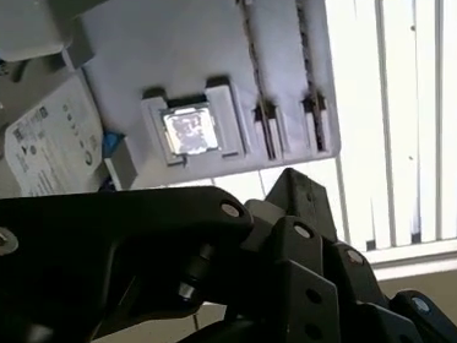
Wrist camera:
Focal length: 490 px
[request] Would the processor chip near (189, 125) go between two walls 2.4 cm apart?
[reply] no
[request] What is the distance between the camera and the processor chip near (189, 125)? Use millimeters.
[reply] approximately 346 mm
